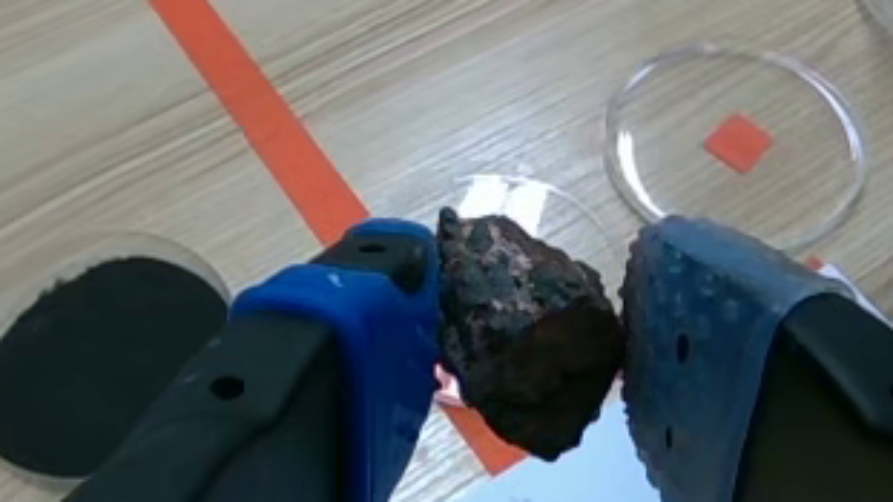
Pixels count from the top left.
The camera depth at the iron filings is 14.1 in.
To fit around the mineral, the fingers should spread 0.9 in.
The distance from the mineral at (524,316) to the iron filings at (93,368) is 10.0 in.
